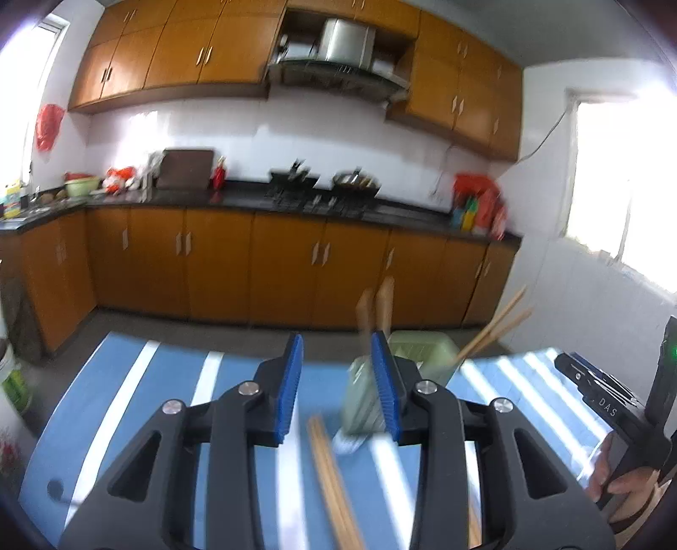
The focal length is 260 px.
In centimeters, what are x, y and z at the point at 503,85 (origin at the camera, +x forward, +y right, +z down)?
(136.0, 135.8, -156.3)

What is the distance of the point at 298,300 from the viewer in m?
1.481

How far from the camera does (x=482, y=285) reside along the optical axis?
1.741 meters

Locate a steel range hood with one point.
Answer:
(342,46)

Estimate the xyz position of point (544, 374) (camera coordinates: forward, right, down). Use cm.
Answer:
(49.0, 54.7, 26.0)

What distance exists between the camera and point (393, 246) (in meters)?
1.469

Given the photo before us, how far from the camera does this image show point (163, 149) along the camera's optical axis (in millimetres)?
1415

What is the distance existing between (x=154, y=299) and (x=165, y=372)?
4.086 feet

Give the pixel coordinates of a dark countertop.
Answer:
[237,198]

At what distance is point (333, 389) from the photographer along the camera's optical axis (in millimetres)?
402

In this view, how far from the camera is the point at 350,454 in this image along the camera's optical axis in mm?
288

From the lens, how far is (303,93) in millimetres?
1504

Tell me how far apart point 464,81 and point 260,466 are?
2.213 m

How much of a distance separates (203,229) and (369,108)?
56.67 inches

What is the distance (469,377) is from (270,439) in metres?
0.534

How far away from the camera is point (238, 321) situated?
1.456 metres

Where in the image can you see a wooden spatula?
[381, 304]

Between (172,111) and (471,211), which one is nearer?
(172,111)

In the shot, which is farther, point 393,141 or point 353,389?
point 393,141

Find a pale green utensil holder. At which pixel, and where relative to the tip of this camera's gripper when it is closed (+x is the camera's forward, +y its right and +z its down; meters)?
(417, 347), offset (0.197, 0.107, 0.060)

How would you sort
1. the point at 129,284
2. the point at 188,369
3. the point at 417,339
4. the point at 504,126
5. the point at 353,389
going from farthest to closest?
the point at 504,126 > the point at 129,284 > the point at 188,369 > the point at 417,339 > the point at 353,389
